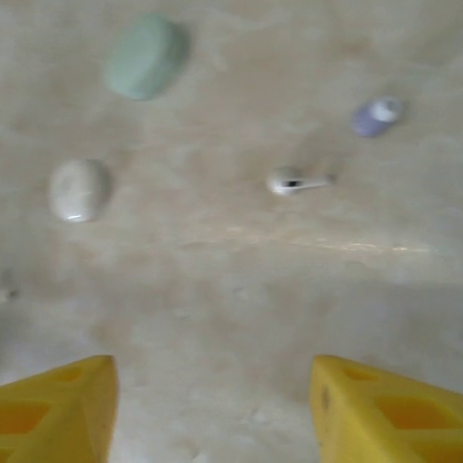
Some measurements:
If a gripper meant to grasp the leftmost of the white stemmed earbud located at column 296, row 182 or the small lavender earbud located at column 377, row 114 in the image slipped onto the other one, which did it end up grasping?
the small lavender earbud
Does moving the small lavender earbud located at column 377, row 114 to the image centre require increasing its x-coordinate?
no
